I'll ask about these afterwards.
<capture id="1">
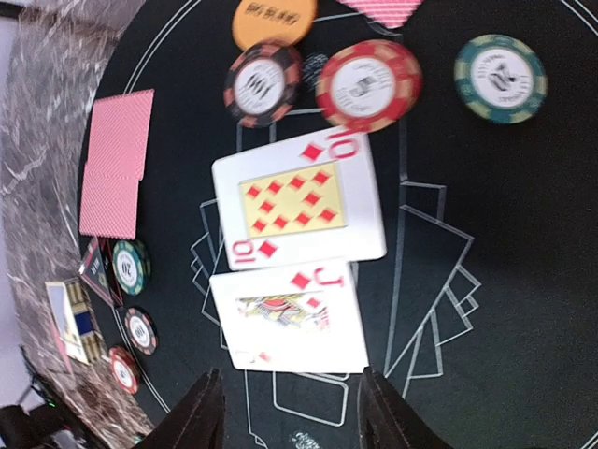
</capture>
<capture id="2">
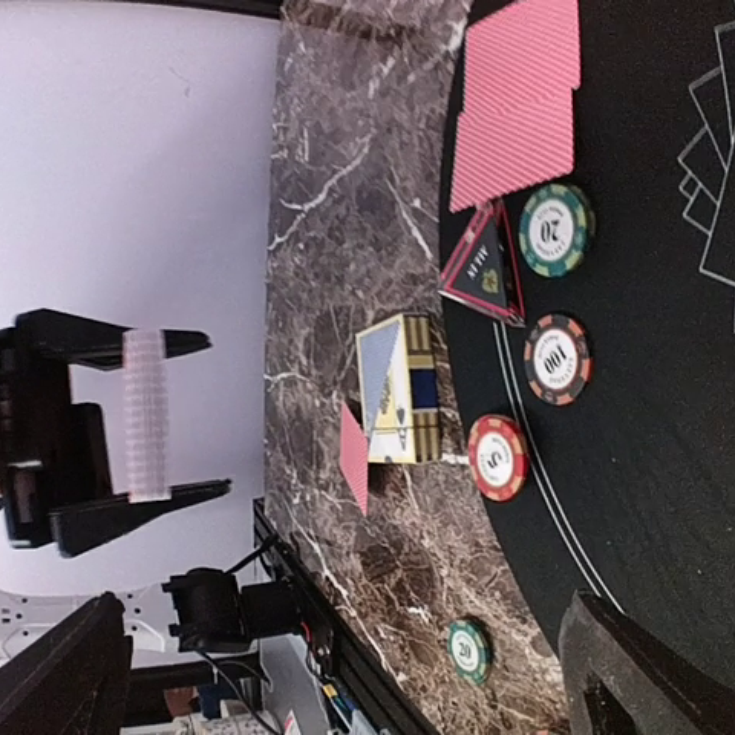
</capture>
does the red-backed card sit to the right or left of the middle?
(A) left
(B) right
B
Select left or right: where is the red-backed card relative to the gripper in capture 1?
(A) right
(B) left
B
